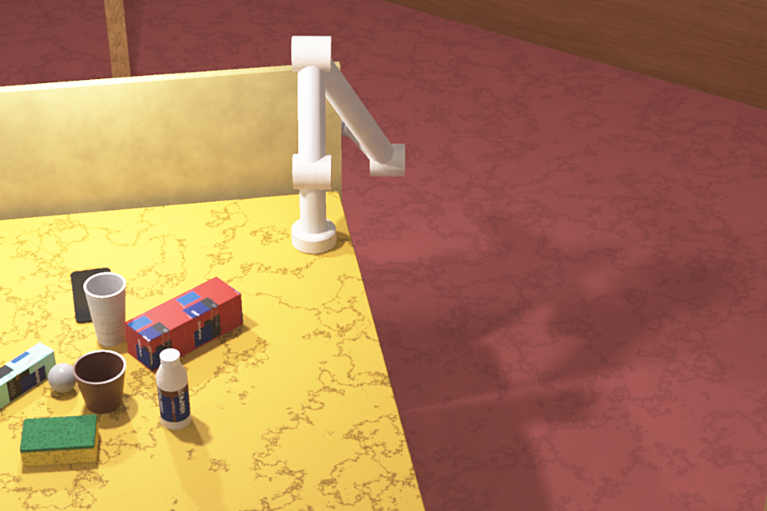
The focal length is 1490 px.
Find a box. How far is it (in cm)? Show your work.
Position in the image: (184, 322)
Edges: (128, 352), (241, 295)
Size in pixels = sqrt((241 - 128)^2 + (352 - 295)^2) = 127 px
Real size: about 21.5 cm
Distance = focal length * real size / size in pixels = 1490 * 21.5 / 127 = 252.2 cm
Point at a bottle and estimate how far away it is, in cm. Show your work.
Position in the image: (172, 391)
Edges: (157, 390), (188, 387)
Size in pixels = sqrt((188 - 157)^2 + (390 - 387)^2) = 31 px
Real size: about 4.9 cm
Distance = focal length * real size / size in pixels = 1490 * 4.9 / 31 = 235.5 cm
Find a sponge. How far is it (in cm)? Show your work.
Position in the image: (59, 440)
Edges: (20, 442), (98, 437)
Size in pixels = sqrt((98 - 20)^2 + (442 - 437)^2) = 78 px
Real size: about 11.9 cm
Distance = focal length * real size / size in pixels = 1490 * 11.9 / 78 = 227.3 cm
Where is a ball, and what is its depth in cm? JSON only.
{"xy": [61, 378], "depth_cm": 243.9}
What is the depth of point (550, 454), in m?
3.284
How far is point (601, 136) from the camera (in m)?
4.406
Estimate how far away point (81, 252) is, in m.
2.797
